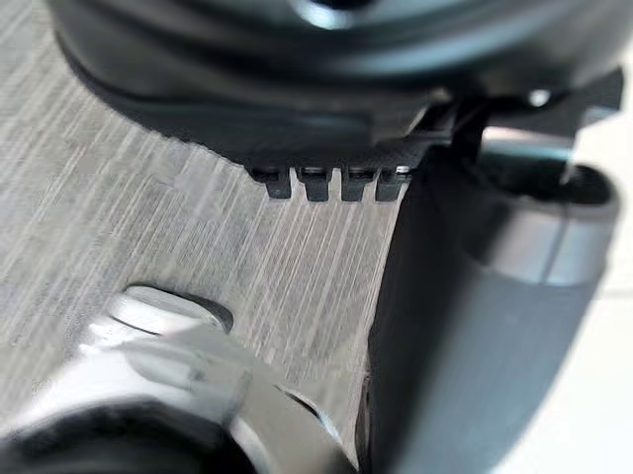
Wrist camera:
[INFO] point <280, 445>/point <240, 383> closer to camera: Point <280, 445>.
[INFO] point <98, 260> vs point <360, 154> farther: Point <98, 260>.
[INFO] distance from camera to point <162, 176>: 59.0 centimeters.
